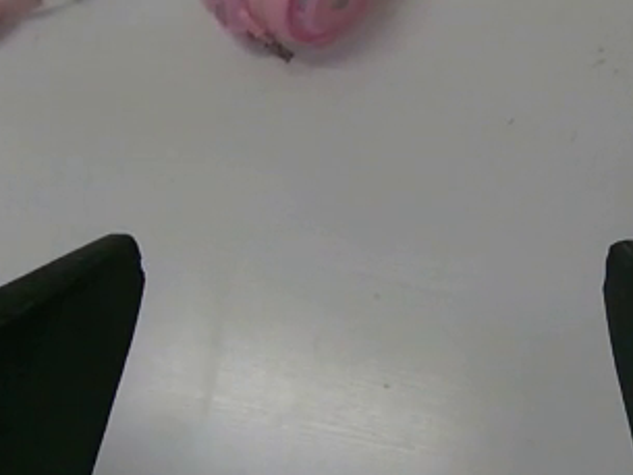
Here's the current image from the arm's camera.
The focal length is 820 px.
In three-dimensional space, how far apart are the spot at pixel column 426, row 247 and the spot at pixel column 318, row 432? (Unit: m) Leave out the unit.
0.144
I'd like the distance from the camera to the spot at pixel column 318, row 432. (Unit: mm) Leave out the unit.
555
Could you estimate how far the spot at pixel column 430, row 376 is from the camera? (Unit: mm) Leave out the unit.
546
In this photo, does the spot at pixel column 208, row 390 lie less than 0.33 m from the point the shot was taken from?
no
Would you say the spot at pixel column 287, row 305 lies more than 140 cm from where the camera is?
no
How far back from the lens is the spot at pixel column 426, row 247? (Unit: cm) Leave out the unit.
57.8
